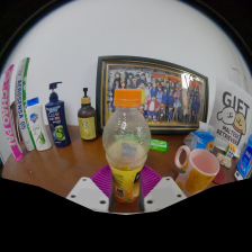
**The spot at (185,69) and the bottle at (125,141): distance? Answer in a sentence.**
Between the spot at (185,69) and the bottle at (125,141), the distance is 49.9 centimetres.

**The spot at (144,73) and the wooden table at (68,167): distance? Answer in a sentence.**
Between the spot at (144,73) and the wooden table at (68,167), the distance is 47.0 centimetres.

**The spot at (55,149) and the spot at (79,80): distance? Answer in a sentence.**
Between the spot at (55,149) and the spot at (79,80), the distance is 35.2 centimetres.

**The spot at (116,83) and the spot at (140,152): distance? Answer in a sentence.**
Between the spot at (116,83) and the spot at (140,152), the distance is 37.1 centimetres.

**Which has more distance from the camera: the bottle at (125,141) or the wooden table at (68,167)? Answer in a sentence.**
Depth comparison of the wooden table at (68,167) and the bottle at (125,141): the farther is the wooden table.

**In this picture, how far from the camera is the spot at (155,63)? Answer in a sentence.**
The spot at (155,63) sits 36.2 centimetres from the camera.

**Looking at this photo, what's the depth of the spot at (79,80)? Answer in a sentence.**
From the viewpoint of this photo, the spot at (79,80) is 43.0 centimetres away.

